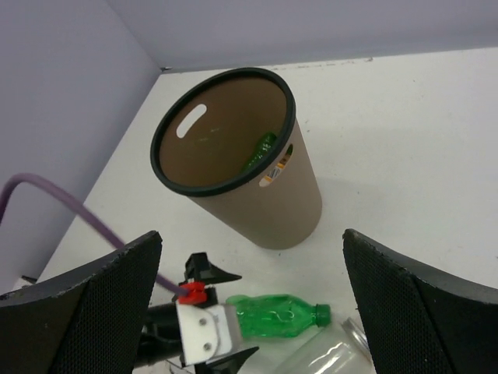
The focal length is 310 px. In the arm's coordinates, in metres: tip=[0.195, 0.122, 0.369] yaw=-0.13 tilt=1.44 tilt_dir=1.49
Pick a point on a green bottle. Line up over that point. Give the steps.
Green bottle: pixel (268, 315)
Where the gripper would land: (354, 326)
Error right in the image ~ -0.113 m
Error up in the image ~ 0.015 m
Image right, in the arm's axes = (cos(yaw), sin(yaw)) = (cos(-0.13), sin(-0.13)) = (0.992, -0.130)
Image up, in the arm's axes = (-sin(yaw), cos(yaw)) = (0.130, 0.992)
Move = error right * image right + error up * image up = -0.113 * (0.992, -0.130) + 0.015 * (0.130, 0.992) = (-0.110, 0.030) m
Goal = tip + move = (0.195, 0.122) + (-0.110, 0.030) = (0.085, 0.152) m
Length of the move = sqrt((-0.110)**2 + 0.030**2) = 0.114 m
Already lined up (within 0.02 m)? 0.114 >= 0.02, so no
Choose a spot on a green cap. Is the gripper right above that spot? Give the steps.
Green cap: pixel (324, 315)
Where the gripper would land: (354, 326)
Error right in the image ~ -0.034 m
Error up in the image ~ 0.011 m
Image right, in the arm's axes = (cos(yaw), sin(yaw)) = (cos(-0.13), sin(-0.13)) = (0.992, -0.130)
Image up, in the arm's axes = (-sin(yaw), cos(yaw)) = (0.130, 0.992)
Move = error right * image right + error up * image up = -0.034 * (0.992, -0.130) + 0.011 * (0.130, 0.992) = (-0.032, 0.015) m
Goal = tip + move = (0.195, 0.122) + (-0.032, 0.015) = (0.163, 0.137) m
Length of the move = sqrt((-0.032)**2 + 0.015**2) = 0.035 m
Lined up (within 0.02 m)? 0.035 >= 0.02, so no
